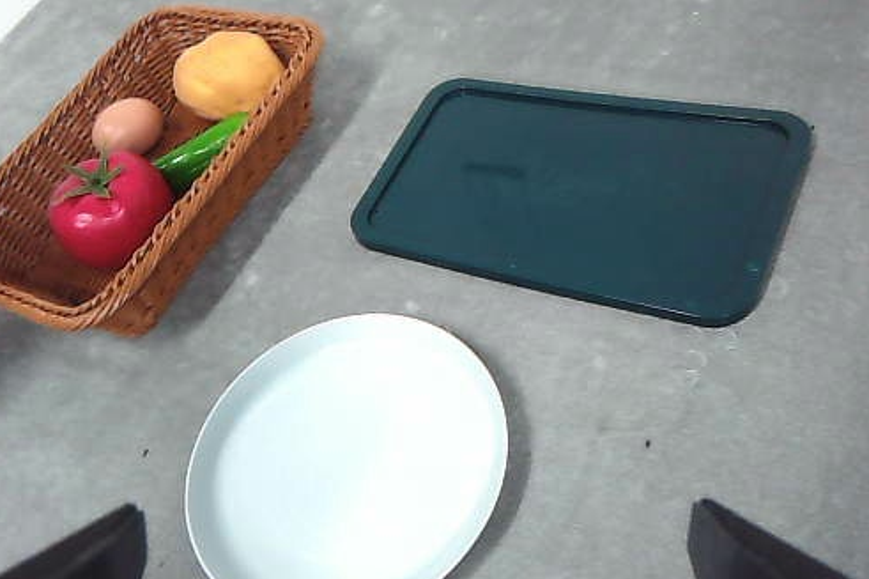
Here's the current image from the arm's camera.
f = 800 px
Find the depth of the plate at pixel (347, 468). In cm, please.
45 cm
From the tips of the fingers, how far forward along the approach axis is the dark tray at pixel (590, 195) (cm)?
40 cm
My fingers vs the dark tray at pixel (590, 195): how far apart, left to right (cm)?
right 11 cm
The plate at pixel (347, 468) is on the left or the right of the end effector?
left
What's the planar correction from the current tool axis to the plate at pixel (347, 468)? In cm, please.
left 4 cm and down 16 cm
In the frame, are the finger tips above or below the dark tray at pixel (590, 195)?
below
